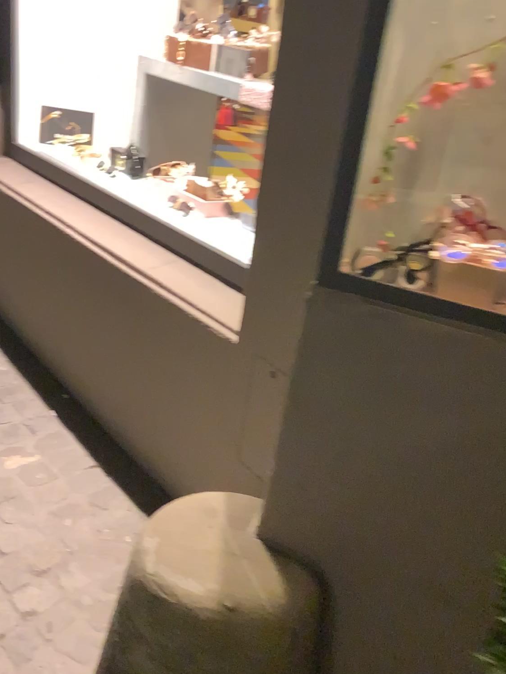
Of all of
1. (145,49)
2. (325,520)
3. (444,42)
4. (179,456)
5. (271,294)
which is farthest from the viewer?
(145,49)

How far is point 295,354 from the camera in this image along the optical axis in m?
1.23

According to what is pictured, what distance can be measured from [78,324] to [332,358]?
4.42ft

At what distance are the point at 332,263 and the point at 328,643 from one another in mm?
696

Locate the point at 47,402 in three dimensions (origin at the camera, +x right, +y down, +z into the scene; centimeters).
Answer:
(-66, 21, 236)

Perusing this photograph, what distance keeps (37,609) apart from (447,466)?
998 mm

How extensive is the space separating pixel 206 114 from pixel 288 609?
2076 millimetres

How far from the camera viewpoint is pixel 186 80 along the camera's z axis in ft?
8.49

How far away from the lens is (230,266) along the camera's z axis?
1.89 m

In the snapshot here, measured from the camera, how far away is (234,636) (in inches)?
47.1

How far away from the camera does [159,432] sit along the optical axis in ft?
6.66

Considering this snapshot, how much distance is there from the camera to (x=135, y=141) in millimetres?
3019

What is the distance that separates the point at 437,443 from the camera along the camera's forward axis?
1174 millimetres

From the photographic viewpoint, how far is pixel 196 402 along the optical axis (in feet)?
6.05

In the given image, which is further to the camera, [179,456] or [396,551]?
[179,456]

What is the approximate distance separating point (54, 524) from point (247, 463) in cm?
53

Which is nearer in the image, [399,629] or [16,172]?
[399,629]

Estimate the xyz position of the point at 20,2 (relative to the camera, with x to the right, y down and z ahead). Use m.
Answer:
(-0.87, -1.25, 2.68)

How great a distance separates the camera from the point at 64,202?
97.4 inches

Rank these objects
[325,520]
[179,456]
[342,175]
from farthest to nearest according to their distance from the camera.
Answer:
[179,456] → [325,520] → [342,175]

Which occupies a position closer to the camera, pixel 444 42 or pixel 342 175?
pixel 444 42

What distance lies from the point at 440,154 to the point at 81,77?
218cm

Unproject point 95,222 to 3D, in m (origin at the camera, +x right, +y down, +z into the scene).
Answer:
(-0.51, -0.37, 2.33)
